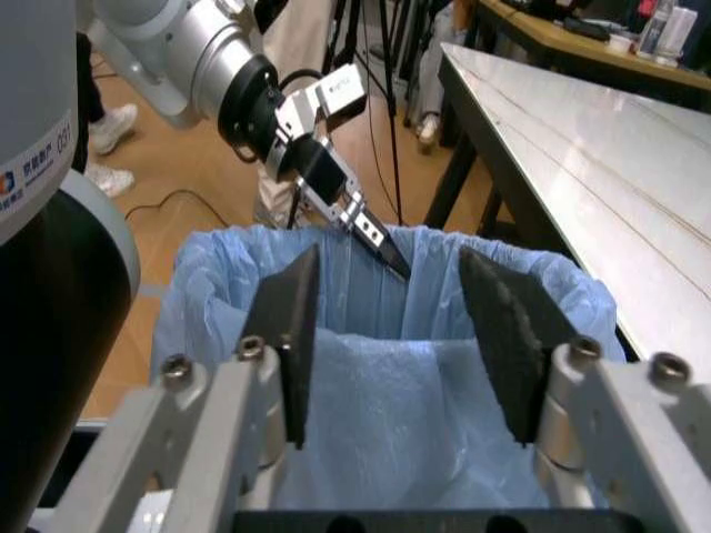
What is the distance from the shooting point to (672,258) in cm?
30.8

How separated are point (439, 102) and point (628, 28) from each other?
38.01 inches

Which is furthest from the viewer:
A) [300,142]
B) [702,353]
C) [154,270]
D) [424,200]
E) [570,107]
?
[424,200]

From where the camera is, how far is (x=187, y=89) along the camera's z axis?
354mm

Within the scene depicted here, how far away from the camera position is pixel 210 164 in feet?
5.915

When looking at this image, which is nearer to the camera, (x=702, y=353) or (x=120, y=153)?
(x=702, y=353)

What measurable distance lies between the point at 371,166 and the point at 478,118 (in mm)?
1645

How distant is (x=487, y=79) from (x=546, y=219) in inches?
14.61

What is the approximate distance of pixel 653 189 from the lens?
41.6 centimetres

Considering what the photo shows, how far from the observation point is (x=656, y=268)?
291 mm

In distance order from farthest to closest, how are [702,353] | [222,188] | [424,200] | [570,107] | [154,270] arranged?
[424,200] > [222,188] > [154,270] > [570,107] > [702,353]

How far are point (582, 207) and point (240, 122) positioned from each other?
1.110 feet

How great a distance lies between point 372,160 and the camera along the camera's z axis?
7.138 ft

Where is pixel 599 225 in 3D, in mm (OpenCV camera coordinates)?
(226, -27, 323)

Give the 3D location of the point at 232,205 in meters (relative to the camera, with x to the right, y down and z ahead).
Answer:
(-0.545, -0.205, 1.625)

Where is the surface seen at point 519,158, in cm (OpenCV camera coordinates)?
(18.8, -9.1, 40.0)

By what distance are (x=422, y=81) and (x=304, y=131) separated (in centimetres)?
211.0

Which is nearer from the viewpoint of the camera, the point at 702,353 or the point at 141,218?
the point at 702,353

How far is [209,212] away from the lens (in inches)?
61.66

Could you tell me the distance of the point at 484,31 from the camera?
6.102 ft

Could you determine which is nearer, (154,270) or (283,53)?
(283,53)

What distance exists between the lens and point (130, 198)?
60.04 inches

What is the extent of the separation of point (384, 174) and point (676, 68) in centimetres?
135.8
